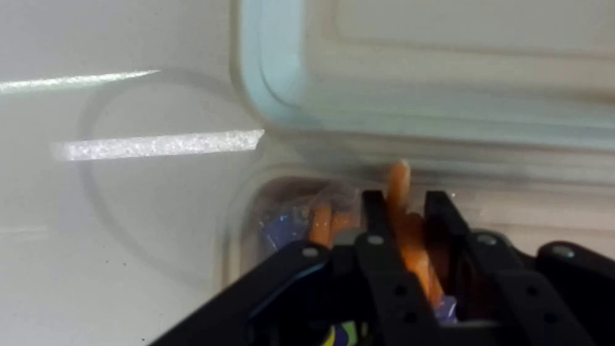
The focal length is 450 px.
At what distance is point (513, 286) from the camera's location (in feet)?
0.33

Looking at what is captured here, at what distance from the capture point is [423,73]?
185 millimetres

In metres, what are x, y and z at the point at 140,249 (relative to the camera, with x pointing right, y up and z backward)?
(-0.081, -0.037, -0.222)

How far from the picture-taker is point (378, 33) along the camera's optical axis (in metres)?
0.18

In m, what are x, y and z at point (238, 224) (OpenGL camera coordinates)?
(-0.027, -0.020, -0.176)

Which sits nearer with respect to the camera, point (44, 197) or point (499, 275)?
point (499, 275)

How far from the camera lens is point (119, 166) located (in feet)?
0.69

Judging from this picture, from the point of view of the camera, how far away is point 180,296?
22.9cm

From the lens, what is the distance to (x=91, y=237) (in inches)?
8.72

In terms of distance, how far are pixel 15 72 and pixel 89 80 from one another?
0.105 ft

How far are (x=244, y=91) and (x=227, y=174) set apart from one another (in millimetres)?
62

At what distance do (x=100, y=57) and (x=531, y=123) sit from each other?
0.17 m

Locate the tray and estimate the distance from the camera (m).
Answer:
(598, 233), 0.208 m

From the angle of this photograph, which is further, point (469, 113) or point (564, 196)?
point (564, 196)

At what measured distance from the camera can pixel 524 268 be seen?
118 mm

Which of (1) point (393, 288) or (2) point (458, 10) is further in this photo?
(2) point (458, 10)

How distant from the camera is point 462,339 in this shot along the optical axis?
0.301 ft

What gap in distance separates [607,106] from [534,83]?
0.03 m
